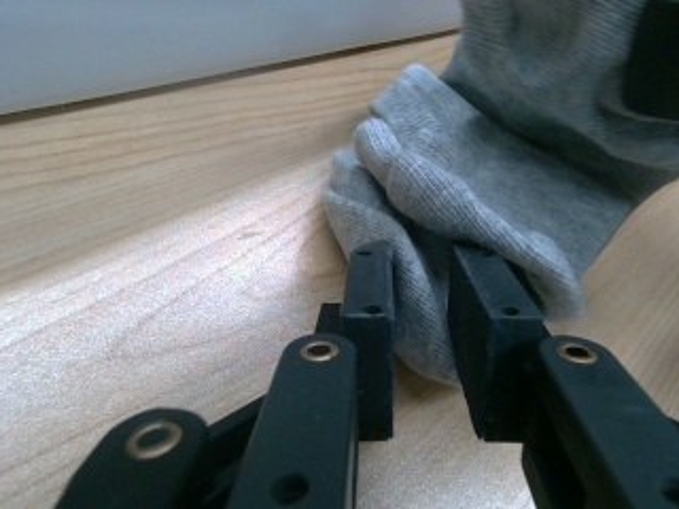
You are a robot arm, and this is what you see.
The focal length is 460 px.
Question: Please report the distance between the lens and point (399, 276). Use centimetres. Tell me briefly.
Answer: The estimated depth of point (399, 276) from the camera is 9.7 centimetres.

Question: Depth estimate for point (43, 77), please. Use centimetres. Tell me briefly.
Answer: Relative to the camera, point (43, 77) sits at a depth of 11.4 centimetres.

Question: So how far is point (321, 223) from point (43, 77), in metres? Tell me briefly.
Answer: The direct distance between point (321, 223) and point (43, 77) works out to 0.075 metres.

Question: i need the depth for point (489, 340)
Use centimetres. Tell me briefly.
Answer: Point (489, 340) sits 6.9 centimetres from the camera.

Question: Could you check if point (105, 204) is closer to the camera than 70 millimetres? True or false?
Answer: False

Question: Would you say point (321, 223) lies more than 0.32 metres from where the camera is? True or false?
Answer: False

